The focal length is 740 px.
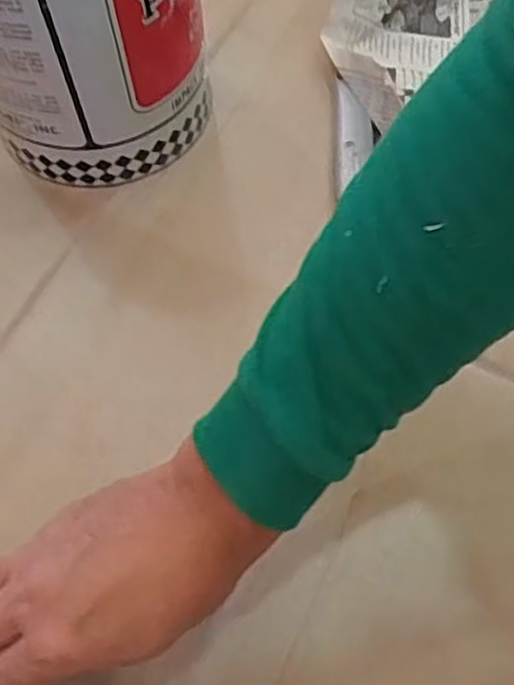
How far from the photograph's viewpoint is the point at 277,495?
31.9 centimetres

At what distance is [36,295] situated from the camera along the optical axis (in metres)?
0.497

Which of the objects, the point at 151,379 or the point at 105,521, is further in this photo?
the point at 151,379

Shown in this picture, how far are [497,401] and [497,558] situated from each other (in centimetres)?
9.4

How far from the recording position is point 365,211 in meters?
0.289

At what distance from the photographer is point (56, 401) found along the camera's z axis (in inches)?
18.11

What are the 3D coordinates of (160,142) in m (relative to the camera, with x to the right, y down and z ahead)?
(-0.068, -0.141, 0.512)

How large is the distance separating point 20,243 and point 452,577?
354mm

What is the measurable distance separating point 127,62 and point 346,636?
0.355 meters

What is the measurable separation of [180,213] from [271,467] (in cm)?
25.7

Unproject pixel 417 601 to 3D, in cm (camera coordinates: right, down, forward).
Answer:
(8.9, 14.4, 41.4)

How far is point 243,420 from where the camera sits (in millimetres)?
321

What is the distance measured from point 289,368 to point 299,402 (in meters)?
0.015

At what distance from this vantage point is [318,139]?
550 millimetres

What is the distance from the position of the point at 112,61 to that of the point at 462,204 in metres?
0.262

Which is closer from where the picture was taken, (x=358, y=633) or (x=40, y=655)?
(x=40, y=655)

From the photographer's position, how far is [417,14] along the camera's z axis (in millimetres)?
594

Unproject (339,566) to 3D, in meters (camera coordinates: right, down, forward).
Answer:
(0.046, 0.125, 0.417)

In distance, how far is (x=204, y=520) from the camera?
331 millimetres

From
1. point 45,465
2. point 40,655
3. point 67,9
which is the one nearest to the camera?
point 40,655

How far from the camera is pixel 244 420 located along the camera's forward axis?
321 mm

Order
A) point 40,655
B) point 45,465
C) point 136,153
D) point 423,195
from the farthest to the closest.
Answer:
point 136,153
point 45,465
point 40,655
point 423,195
